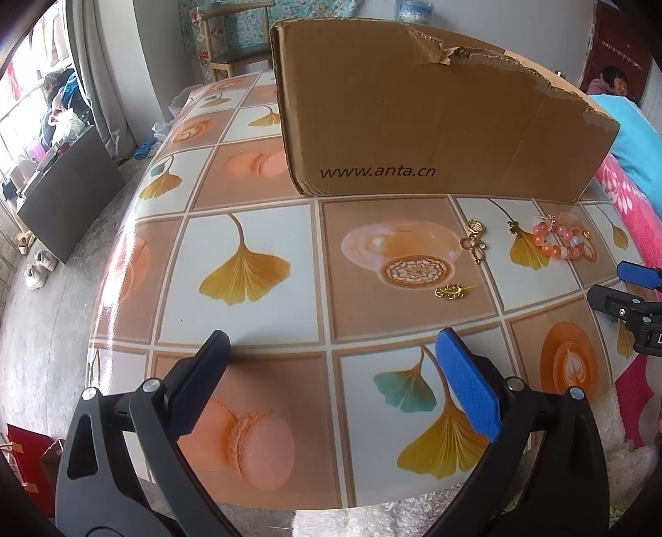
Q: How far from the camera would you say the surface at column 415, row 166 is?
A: 0.150 m
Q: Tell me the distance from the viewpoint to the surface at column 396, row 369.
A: 0.110 m
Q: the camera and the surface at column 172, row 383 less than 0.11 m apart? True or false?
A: true
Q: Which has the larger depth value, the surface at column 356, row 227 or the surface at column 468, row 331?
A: the surface at column 356, row 227
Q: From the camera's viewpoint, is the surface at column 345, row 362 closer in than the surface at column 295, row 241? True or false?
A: true
